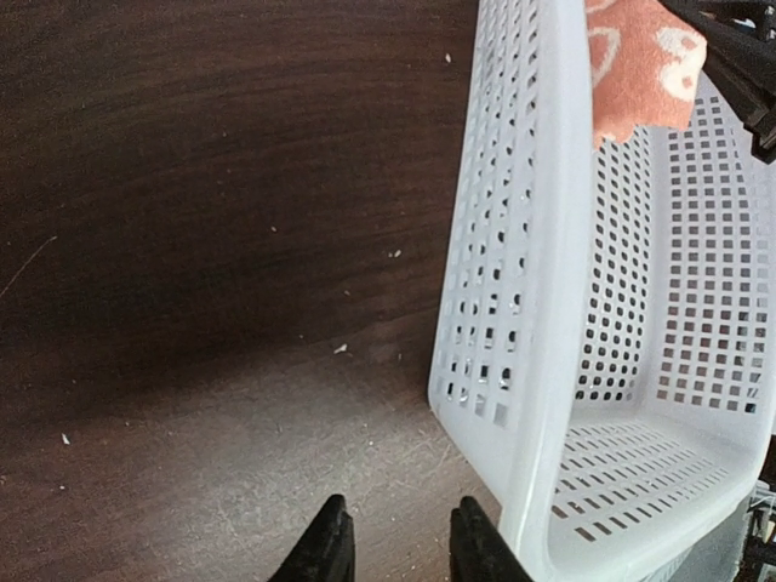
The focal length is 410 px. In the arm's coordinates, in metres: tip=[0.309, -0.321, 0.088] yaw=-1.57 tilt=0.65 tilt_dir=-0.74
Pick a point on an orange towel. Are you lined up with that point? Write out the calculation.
Orange towel: at (648, 55)
Where the gripper would land if lowered vertically: (316, 436)
Gap right in the image ≈ 0.119 m
Gap up in the image ≈ 0.170 m
Image right, in the arm's axes = (cos(yaw), sin(yaw)) = (cos(-1.57), sin(-1.57)) = (0.001, -1.000)
Image up, in the arm's axes = (-sin(yaw), cos(yaw)) = (1.000, 0.001)
Move = gap right × image right + gap up × image up = 0.119 × (0.001, -1.000) + 0.170 × (1.000, 0.001) = (0.170, -0.119) m
New position = tip + move = (0.309, -0.321) + (0.170, -0.119) = (0.479, -0.440) m
Length of the move = √(0.170² + (-0.119)²) = 0.208 m
Lined up (within 0.02 m)? 0.208 ≥ 0.02, so no
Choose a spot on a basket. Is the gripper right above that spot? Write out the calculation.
Basket: at (602, 382)
Where the gripper would land if lowered vertically: (316, 436)
Gap right in the image ≈ 0.181 m
Gap up in the image ≈ 0.009 m
Image right, in the arm's axes = (cos(yaw), sin(yaw)) = (cos(-1.57), sin(-1.57)) = (0.001, -1.000)
Image up, in the arm's axes = (-sin(yaw), cos(yaw)) = (1.000, 0.001)
Move = gap right × image right + gap up × image up = 0.181 × (0.001, -1.000) + 0.009 × (1.000, 0.001) = (0.009, -0.181) m
New position = tip + move = (0.309, -0.321) + (0.009, -0.181) = (0.318, -0.502) m
Length of the move = √(0.009² + (-0.181)²) = 0.181 m
Lined up (within 0.02 m)? 0.181 ≥ 0.02, so no
